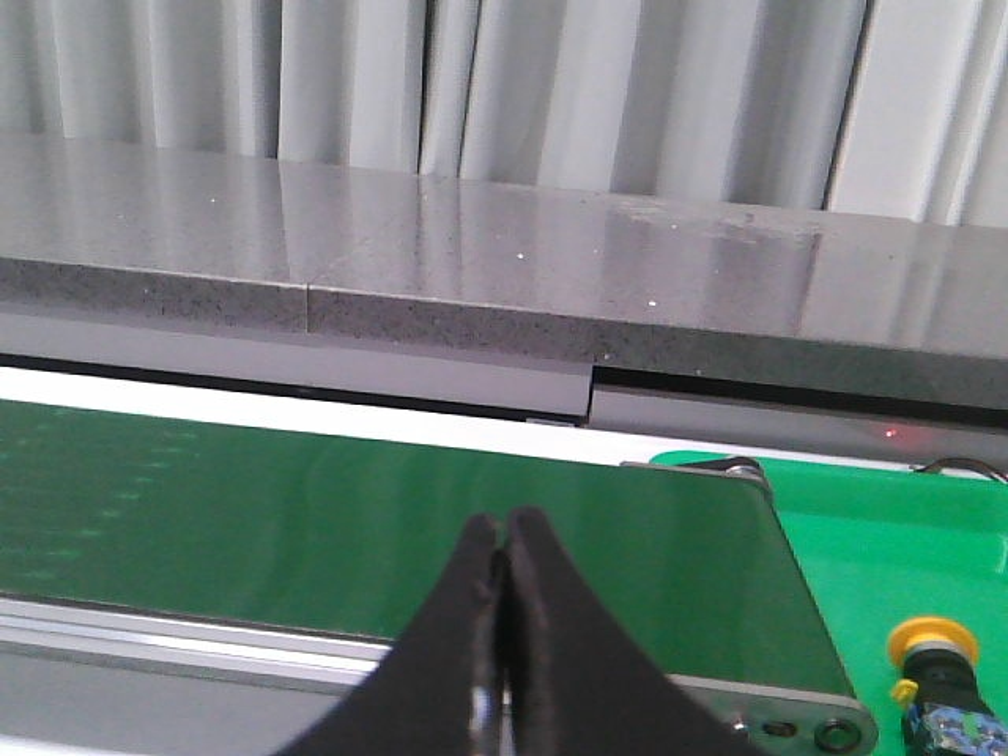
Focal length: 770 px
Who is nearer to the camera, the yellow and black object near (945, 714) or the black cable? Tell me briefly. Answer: the yellow and black object
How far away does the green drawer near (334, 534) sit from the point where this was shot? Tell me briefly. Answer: Roughly 33.7 centimeters.
